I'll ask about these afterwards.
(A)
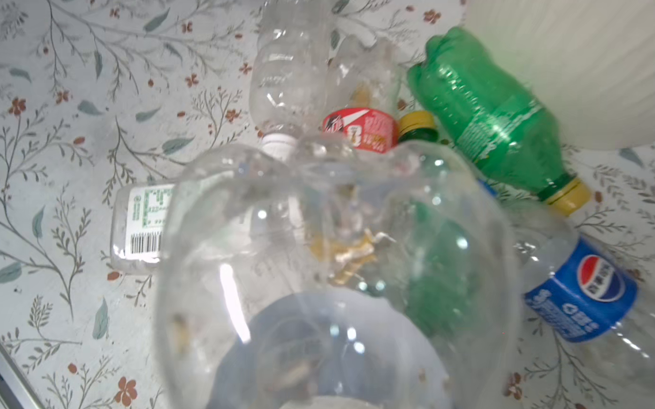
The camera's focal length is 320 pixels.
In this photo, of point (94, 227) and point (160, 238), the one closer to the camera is point (160, 238).
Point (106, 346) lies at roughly 0.260 metres from the camera.
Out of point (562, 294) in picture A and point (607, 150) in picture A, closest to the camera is point (562, 294) in picture A.
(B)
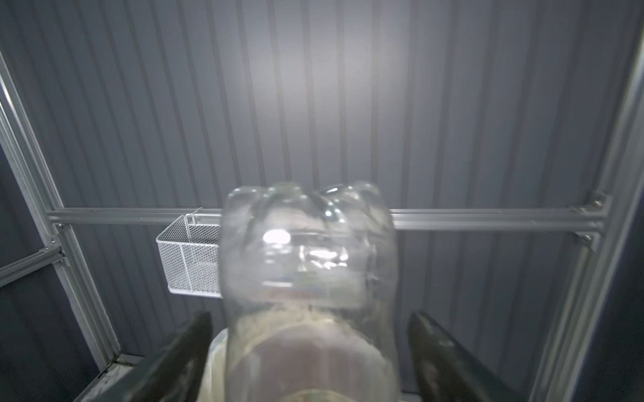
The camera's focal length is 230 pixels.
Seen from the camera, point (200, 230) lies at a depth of 0.508 metres.
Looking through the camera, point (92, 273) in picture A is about 0.277 metres away.
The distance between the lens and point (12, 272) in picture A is 0.282 metres.
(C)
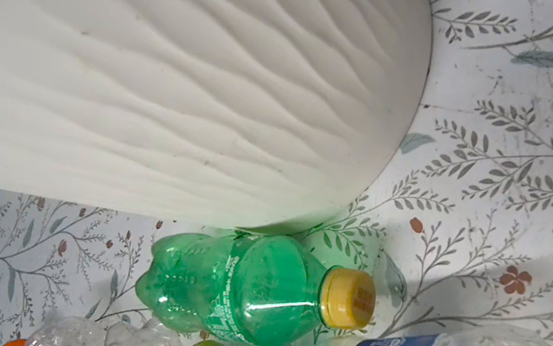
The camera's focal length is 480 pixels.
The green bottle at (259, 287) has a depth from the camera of 0.262 metres.
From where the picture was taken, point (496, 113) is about 0.251 metres away.
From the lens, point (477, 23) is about 0.275 metres away.
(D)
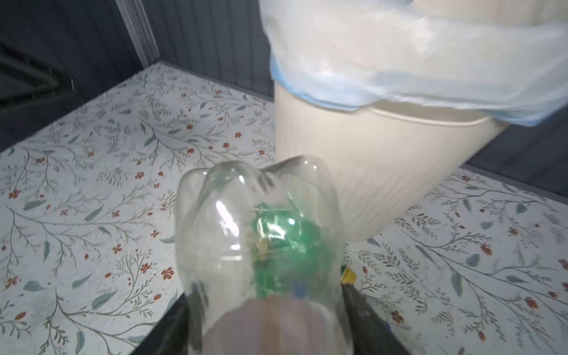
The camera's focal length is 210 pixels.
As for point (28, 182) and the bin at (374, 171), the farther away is point (28, 182).
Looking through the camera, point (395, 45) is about 0.118 metres away.
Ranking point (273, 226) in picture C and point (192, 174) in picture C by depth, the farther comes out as point (273, 226) in picture C.
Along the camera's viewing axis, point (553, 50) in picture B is 0.329 metres out.
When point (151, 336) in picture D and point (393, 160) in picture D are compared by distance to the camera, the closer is point (151, 336) in picture D.
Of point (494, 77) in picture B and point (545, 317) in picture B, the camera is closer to point (494, 77) in picture B.
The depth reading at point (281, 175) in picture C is 0.247 metres.
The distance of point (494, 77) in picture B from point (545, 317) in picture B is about 0.456 metres.
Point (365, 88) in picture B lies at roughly 0.388 metres from the camera.
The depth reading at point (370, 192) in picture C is 0.294 metres.
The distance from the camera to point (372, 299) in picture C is 0.249 metres.
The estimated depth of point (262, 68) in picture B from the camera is 0.409 metres.
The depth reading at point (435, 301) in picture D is 0.317 metres.
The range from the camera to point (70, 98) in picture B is 0.504 metres.
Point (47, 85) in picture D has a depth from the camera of 0.172 metres.
